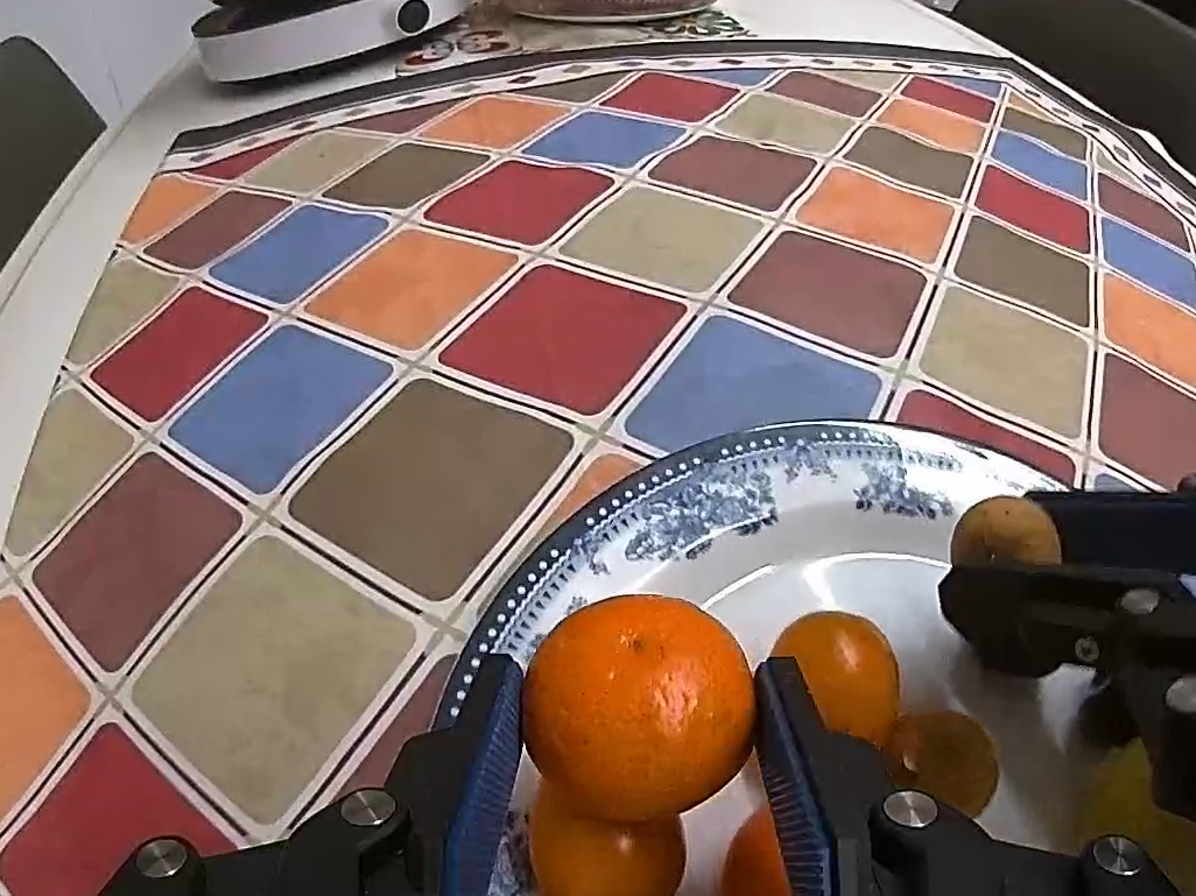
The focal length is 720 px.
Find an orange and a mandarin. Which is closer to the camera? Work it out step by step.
Orange: pixel (635, 692), depth ~ 10.9 cm
Mandarin: pixel (850, 667), depth ~ 14.5 cm
Depths: 10.9 < 14.5
Closer: orange
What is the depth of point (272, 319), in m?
0.26
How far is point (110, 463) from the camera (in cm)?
21.5
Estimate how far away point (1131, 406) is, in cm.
23.7
